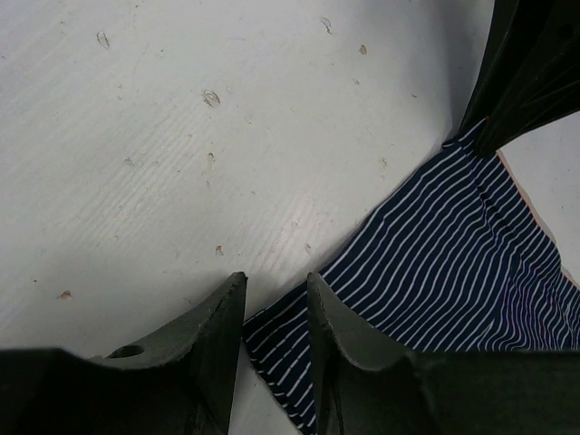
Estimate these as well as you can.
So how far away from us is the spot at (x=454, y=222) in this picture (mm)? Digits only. 229
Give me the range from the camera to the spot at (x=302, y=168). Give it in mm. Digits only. 177
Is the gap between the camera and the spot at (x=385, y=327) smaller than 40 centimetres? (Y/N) Y
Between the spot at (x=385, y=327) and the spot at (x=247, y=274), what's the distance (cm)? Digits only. 8.3
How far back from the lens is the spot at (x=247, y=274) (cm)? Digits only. 15.4
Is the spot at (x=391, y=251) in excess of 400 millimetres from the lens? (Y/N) N
